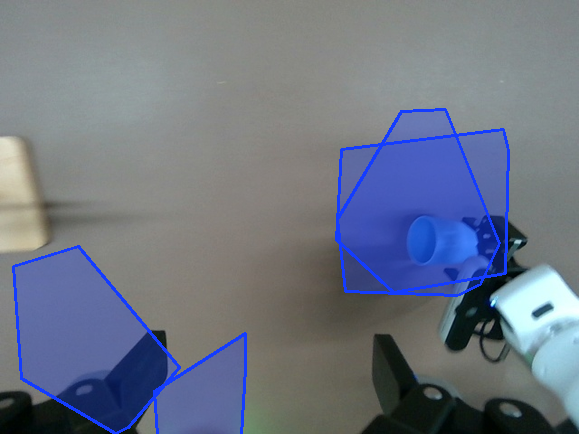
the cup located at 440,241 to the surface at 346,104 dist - 25 centimeters
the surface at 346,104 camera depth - 52 centimeters
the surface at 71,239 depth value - 52 centimeters
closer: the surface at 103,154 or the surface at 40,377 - The surface at 103,154
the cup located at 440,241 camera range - 52 centimeters
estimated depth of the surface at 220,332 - 60 centimeters
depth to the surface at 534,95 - 56 centimeters
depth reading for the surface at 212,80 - 49 centimeters
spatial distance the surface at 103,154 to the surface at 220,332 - 34 centimeters
